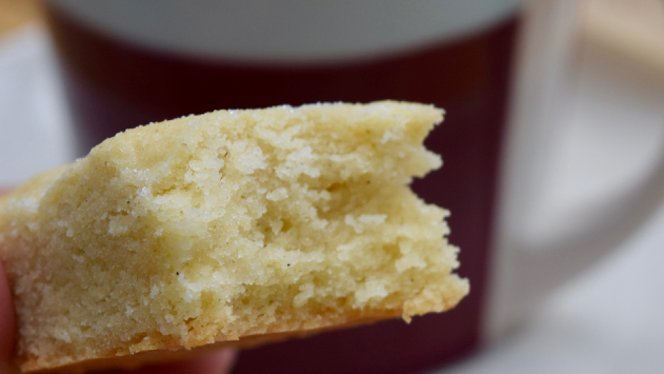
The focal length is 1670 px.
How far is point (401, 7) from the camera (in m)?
0.22
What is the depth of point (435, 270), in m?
0.18
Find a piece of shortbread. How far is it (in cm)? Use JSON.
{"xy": [210, 236], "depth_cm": 16.9}
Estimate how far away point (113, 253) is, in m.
0.17
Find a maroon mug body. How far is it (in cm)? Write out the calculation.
Position in the image: (403, 75)
Edge pixels: (54, 10), (487, 258)
Apparent size = sqrt((487 - 54)^2 + (258 - 10)^2) = 499 px
Real size ≈ 7.2 cm
Depth = focal length * real size / apparent size = 1670 * 7.2 / 499 = 24.1 cm
